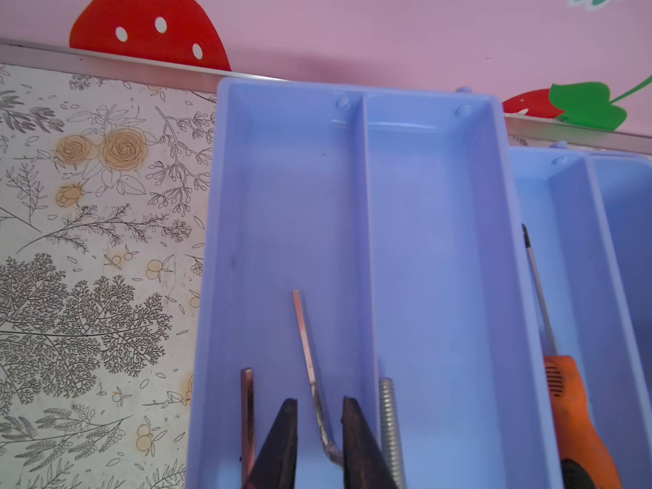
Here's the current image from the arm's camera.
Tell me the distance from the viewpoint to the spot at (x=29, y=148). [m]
I'd estimate 0.233 meters.
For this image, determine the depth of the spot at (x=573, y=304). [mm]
Close to 164 millimeters.
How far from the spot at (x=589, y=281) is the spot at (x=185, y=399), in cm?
My estimate is 27.5 centimeters.
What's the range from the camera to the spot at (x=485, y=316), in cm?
The depth is 12.2 centimeters.
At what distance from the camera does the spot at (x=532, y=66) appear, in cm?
Depth: 26.7 centimeters.
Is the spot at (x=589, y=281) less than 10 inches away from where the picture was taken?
yep
